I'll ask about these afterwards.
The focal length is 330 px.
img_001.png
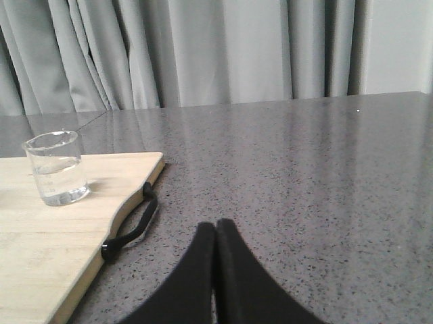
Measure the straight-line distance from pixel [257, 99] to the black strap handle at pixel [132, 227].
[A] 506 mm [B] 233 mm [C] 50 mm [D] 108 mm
[A] 506 mm

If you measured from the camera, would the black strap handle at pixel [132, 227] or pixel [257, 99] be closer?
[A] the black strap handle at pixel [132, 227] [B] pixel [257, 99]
[A] the black strap handle at pixel [132, 227]

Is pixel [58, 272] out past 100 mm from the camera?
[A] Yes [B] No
[A] Yes

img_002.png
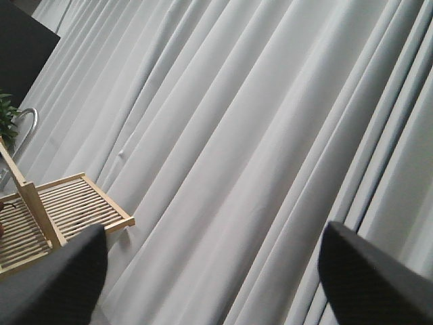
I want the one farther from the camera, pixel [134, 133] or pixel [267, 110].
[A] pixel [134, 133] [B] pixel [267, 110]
[A] pixel [134, 133]

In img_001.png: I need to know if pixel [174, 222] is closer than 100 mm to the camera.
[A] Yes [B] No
[B] No

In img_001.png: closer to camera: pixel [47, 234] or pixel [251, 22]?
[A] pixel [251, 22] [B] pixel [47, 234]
[B] pixel [47, 234]

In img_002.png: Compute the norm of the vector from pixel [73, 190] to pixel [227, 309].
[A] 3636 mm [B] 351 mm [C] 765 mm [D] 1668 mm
[C] 765 mm

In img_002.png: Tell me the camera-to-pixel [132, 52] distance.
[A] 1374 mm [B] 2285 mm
[A] 1374 mm

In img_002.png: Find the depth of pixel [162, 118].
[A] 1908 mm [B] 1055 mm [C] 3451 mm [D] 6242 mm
[B] 1055 mm

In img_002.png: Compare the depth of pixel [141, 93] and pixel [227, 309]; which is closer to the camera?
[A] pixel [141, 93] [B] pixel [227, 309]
[B] pixel [227, 309]

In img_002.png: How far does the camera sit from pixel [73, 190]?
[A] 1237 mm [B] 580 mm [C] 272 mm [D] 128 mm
[A] 1237 mm

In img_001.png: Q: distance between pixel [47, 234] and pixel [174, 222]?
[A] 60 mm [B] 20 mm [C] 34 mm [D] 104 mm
[D] 104 mm

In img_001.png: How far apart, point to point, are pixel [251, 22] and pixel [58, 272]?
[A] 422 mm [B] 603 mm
[B] 603 mm

